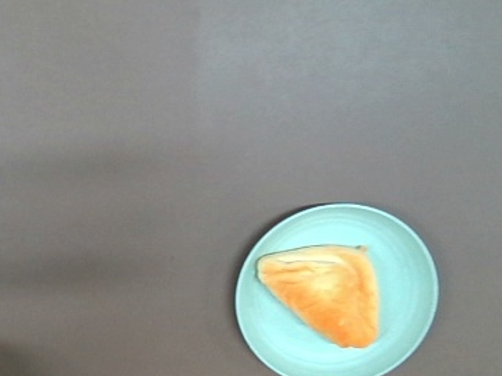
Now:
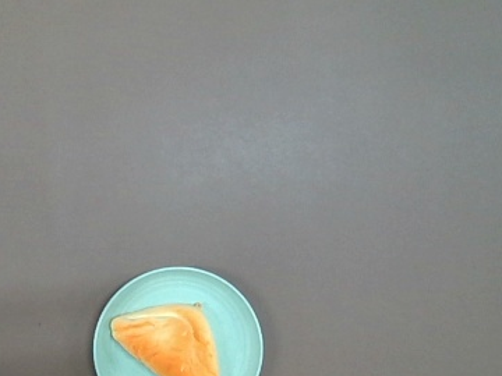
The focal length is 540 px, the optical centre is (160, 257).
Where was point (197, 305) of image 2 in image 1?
[361, 248]
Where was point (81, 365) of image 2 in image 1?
[219, 306]
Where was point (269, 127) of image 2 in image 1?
[488, 28]
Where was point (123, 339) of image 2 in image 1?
[274, 284]
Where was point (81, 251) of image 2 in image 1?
[228, 177]
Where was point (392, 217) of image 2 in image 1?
out of view
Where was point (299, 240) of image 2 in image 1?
[498, 177]
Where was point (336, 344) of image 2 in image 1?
out of view
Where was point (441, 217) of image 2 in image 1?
out of view
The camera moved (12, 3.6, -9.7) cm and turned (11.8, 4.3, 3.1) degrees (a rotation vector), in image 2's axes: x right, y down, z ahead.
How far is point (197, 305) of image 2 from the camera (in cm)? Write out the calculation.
In image 1: (361, 248)
Lens distortion: small
Without the rotation = (361, 248) rotated by (-11.8, -4.3, -3.1) degrees = (321, 349)
Disparity in x = 321 - 197 = 124 px
Pixels from centre = 321 - 160 = 161 px
Depth = (focal length * move right - pixels from centre * move ahead) / disparity = (540 * 12 - 161 * (-9.7)) / 124 = (6480 - (-1561.7)) / 124 = 8041.7 / 124 = 64.9 cm
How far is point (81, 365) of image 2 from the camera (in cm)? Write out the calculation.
In image 1: (219, 306)
Lens distortion: small
Without the rotation = (219, 306) rotated by (-11.8, -4.3, -3.1) degrees = (185, 419)
Disparity in x = 185 - 81 = 104 px
Pixels from centre = 185 - 160 = 25 px
Depth = (focal length * move right - pixels from centre * move ahead) / disparity = (540 * 12 - 25 * (-9.7)) / 104 = (6480 - (-242.5)) / 104 = 6722.5 / 104 = 64.6 cm
